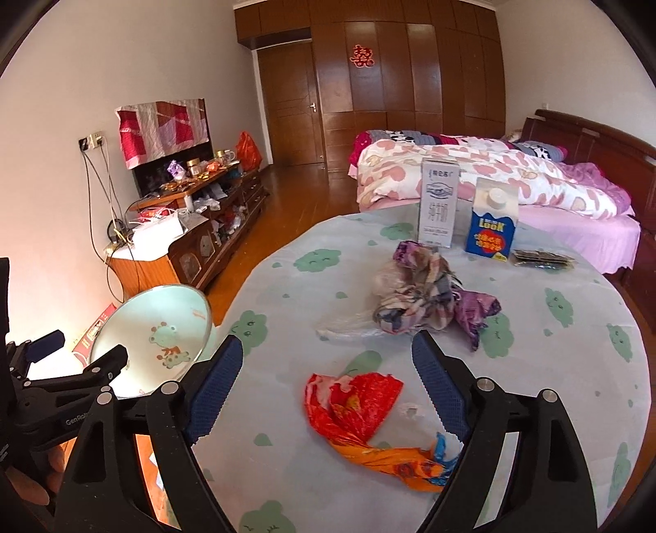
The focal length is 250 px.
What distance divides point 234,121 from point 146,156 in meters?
1.90

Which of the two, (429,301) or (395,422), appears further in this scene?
(429,301)

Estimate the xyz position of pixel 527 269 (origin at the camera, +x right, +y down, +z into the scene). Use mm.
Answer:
(296, 1, 282)

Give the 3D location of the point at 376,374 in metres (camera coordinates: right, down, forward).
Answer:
(0.039, 0.080, 0.179)

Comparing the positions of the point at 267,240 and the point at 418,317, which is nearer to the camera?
the point at 418,317

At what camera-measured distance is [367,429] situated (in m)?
0.15

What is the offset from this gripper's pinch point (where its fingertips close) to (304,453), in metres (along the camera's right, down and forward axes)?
(-0.016, 0.096, 0.017)

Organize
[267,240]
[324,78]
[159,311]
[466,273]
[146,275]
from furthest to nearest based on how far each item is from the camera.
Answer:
[324,78]
[267,240]
[146,275]
[159,311]
[466,273]

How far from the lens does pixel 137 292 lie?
110.8cm

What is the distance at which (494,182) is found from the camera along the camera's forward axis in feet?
0.95

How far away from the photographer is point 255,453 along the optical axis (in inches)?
5.71

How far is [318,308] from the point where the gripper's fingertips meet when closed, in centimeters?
14.4

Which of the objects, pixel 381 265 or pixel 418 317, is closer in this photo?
pixel 418 317

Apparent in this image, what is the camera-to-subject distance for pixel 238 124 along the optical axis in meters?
2.66

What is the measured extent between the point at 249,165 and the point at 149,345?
6.166 ft

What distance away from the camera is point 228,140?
8.035ft

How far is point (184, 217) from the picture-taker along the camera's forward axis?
1.09 meters

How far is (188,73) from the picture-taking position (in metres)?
1.50

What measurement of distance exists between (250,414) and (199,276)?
47.42 inches

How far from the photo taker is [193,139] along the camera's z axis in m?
1.47

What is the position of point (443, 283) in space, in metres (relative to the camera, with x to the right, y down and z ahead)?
(0.110, 0.014, 0.217)

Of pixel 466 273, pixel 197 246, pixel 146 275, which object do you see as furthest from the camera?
pixel 197 246

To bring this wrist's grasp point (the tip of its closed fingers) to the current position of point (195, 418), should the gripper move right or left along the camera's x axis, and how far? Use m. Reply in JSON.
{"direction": "left", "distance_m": 0.040}

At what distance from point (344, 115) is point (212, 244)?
2542 mm

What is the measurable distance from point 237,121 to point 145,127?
1.95m

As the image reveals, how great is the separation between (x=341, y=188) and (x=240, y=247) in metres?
1.40

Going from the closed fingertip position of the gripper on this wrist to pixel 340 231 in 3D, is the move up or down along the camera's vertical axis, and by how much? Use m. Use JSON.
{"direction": "up", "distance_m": 0.098}
